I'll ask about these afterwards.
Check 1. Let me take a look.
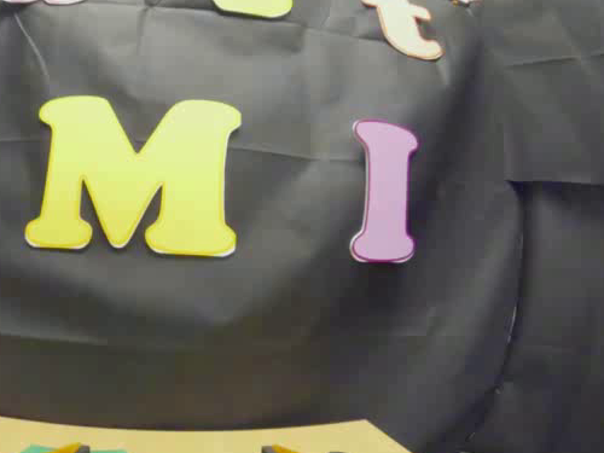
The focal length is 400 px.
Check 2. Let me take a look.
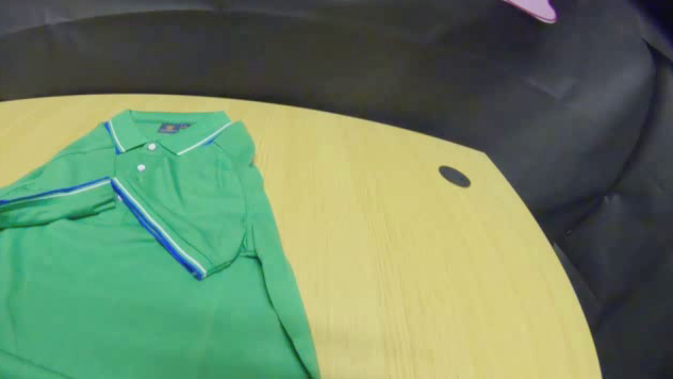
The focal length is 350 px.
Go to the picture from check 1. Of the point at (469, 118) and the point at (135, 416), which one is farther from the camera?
The point at (469, 118)

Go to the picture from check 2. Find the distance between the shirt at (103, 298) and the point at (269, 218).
0.165 m

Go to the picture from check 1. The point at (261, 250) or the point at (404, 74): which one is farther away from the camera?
The point at (404, 74)

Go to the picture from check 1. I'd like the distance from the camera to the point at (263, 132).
0.704 m

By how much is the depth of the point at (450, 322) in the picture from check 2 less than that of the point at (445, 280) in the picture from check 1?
0.539 m

